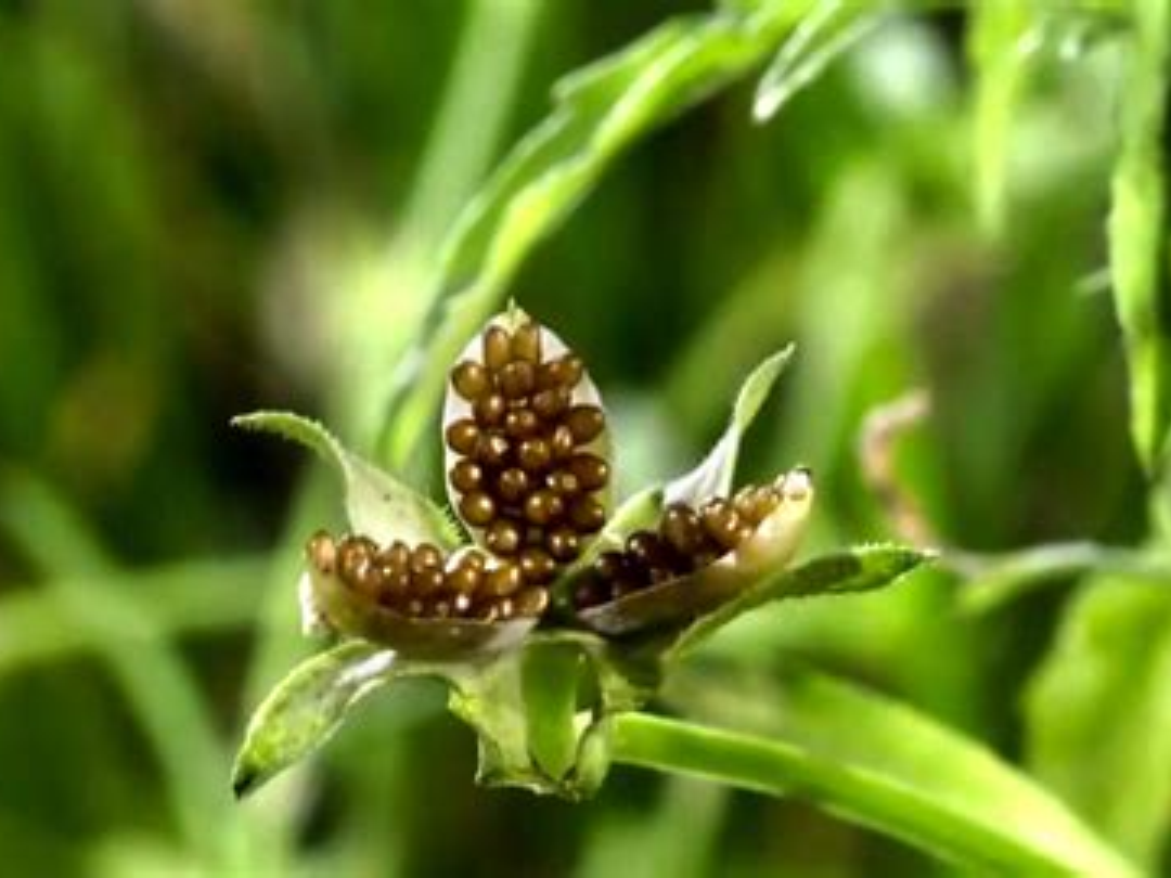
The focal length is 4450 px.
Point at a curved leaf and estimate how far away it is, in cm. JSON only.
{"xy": [362, 486], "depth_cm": 14.6}
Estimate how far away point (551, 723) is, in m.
0.142
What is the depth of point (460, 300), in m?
0.175
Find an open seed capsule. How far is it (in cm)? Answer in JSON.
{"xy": [525, 447], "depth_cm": 14.5}
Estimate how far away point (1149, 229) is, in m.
0.153
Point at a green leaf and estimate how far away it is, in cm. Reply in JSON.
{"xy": [1123, 710], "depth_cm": 19.4}
